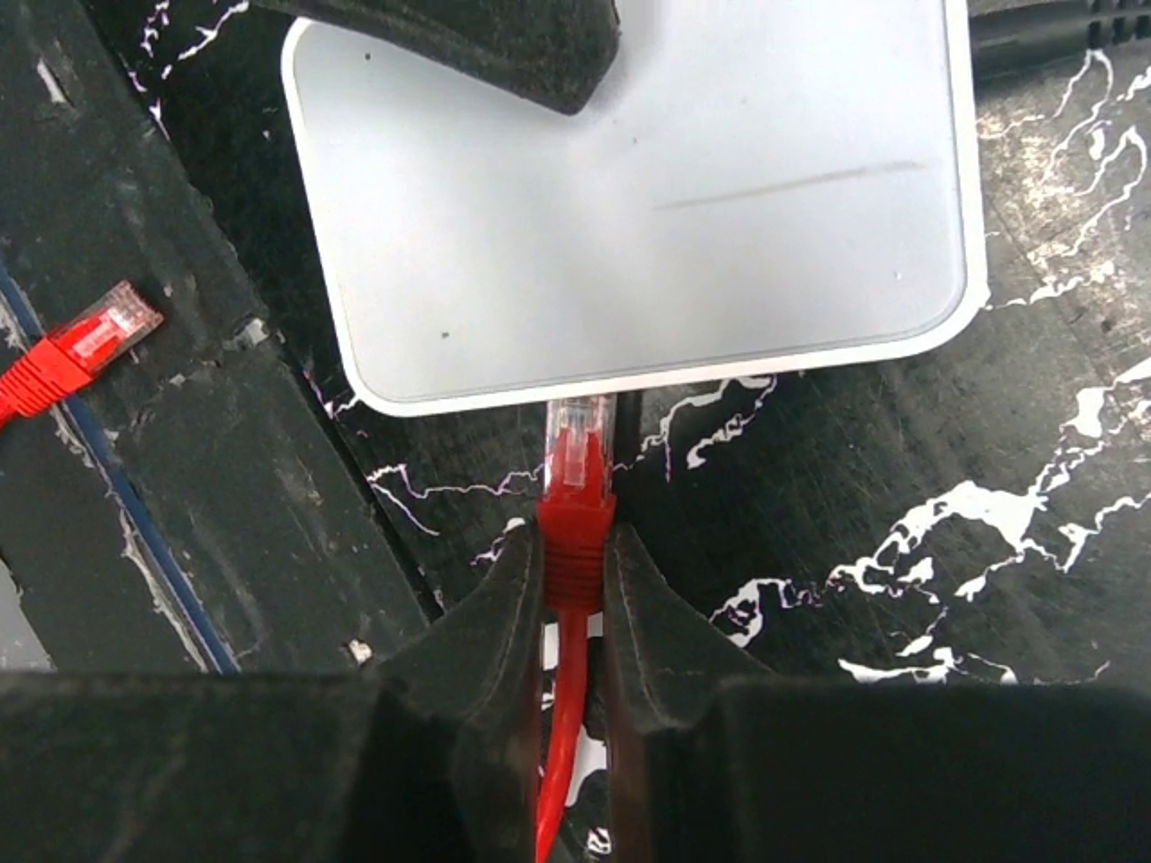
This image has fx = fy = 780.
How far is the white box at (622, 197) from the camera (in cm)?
11.8
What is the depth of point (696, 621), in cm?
9.6
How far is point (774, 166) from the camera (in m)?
0.107
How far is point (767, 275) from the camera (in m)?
0.111
